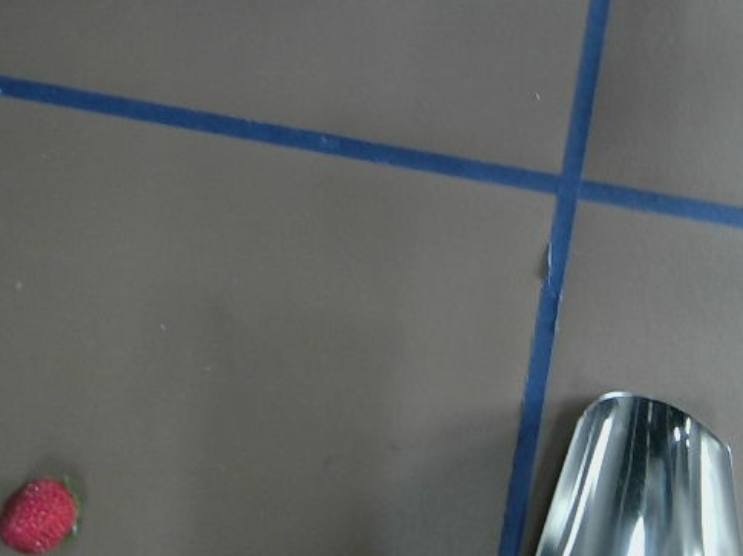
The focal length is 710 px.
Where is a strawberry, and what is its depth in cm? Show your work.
Pixel: (40, 515)
Opposite edges: (21, 487), (55, 546)
Apparent size = sqrt((55 - 21)^2 + (546 - 487)^2) = 68 px
Physical size: about 3.1 cm
Depth = focal length * physical size / apparent size = 710 * 3.1 / 68 = 32.4 cm
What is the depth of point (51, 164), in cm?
34.8
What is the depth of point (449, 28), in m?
0.352
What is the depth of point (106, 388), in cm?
34.0
